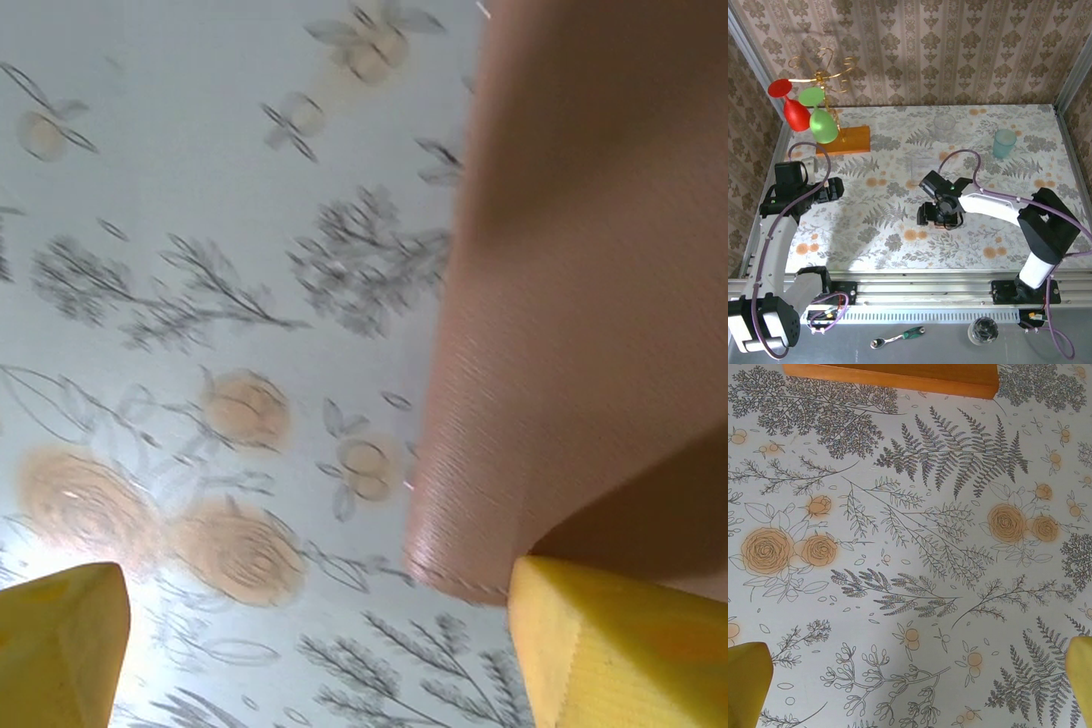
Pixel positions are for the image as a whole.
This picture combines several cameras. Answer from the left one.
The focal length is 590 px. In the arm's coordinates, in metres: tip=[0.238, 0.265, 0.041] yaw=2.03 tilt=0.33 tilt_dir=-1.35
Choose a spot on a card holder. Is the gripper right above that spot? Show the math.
Card holder: pixel (612, 273)
Where the gripper would land: (365, 488)
Offset right in the picture ~ 0.036 m
Offset up in the picture ~ 0.049 m
Picture right, in the arm's axes = (cos(yaw), sin(yaw)) = (cos(2.03), sin(2.03)) = (-0.443, 0.896)
Picture up, in the arm's axes = (-sin(yaw), cos(yaw)) = (-0.896, -0.443)
Move = offset right * picture right + offset up * picture up = 0.036 * (-0.443, 0.896) + 0.049 * (-0.896, -0.443) = (-0.060, 0.011) m
New position = tip + move = (0.238, 0.265) + (-0.060, 0.011) = (0.178, 0.276) m
Distance to move = sqrt((-0.060)**2 + 0.011**2) = 0.061 m
Lined up (within 0.02 m)? 0.061 >= 0.02, so no
